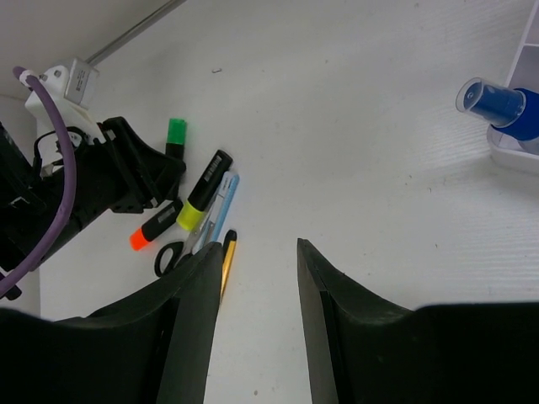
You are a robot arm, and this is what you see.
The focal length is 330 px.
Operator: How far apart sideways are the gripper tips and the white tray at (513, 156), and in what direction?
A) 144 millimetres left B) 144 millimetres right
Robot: B
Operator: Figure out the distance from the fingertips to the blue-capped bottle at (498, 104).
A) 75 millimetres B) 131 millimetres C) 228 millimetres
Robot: B
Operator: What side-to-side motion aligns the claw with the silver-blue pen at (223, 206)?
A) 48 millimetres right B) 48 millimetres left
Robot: B
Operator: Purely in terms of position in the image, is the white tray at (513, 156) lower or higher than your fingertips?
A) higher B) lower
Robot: A
